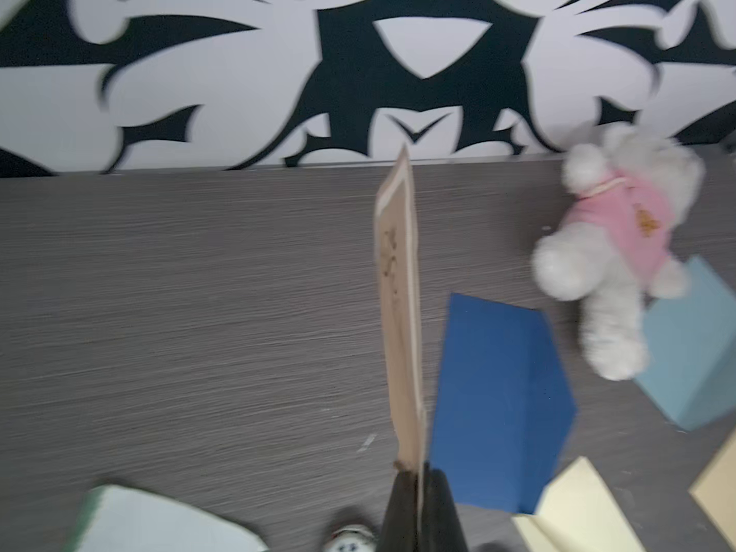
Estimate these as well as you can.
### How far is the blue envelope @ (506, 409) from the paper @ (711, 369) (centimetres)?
30.5 cm

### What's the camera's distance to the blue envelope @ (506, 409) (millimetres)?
407 mm

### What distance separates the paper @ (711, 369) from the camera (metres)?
0.470 m

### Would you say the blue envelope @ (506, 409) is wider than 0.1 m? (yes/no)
yes

